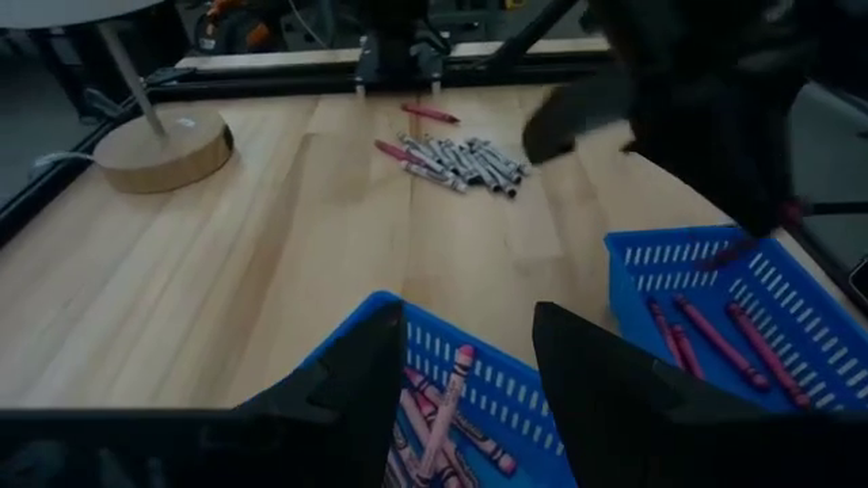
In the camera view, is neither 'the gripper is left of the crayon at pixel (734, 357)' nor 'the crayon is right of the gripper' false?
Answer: yes
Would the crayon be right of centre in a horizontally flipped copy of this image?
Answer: no
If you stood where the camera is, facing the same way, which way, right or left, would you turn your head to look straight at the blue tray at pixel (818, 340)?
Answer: right
